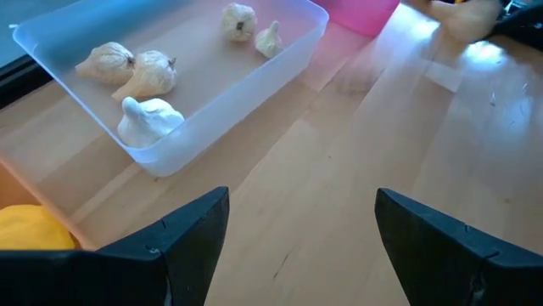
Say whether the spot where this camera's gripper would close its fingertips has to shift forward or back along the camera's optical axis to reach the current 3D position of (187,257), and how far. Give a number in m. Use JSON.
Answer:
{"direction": "back", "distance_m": 0.039}

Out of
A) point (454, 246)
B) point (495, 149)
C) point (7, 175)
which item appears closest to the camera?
point (454, 246)

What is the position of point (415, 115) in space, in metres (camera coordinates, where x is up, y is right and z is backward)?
(0.049, 0.170, -0.329)

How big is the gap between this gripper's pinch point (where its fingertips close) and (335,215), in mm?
157

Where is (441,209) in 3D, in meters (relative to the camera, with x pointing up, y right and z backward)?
(-0.053, 0.166, -0.269)

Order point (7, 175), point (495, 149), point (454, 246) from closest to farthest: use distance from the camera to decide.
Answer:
point (454, 246) < point (7, 175) < point (495, 149)

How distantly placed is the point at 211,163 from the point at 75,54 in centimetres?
20.1

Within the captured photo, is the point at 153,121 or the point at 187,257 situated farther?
the point at 153,121

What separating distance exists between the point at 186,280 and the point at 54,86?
1.069 ft

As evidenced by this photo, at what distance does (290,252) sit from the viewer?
0.23 meters

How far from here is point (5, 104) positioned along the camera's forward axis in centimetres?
27.4

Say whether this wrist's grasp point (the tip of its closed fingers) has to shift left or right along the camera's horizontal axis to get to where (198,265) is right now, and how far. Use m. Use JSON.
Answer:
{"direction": "left", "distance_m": 0.032}

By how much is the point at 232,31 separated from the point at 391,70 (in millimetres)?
214

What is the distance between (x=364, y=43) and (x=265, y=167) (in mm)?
245

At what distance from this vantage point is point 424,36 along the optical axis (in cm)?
41.1

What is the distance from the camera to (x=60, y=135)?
0.870ft

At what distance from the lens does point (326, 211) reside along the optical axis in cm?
25.6

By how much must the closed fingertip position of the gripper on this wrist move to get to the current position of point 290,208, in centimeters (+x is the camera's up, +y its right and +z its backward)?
(-3.0, 0.5, -14.4)

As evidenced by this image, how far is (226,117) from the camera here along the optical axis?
0.849 ft

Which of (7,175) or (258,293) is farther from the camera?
(7,175)

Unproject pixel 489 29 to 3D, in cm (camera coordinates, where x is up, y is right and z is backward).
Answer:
(18.6, 31.8, -40.2)

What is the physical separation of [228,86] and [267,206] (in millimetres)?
151

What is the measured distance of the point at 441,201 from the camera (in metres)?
0.27

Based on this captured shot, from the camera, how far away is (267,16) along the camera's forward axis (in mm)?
352

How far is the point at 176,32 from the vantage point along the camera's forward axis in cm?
34.8

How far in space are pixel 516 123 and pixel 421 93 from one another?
12.2 cm

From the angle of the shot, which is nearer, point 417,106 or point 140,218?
point 140,218
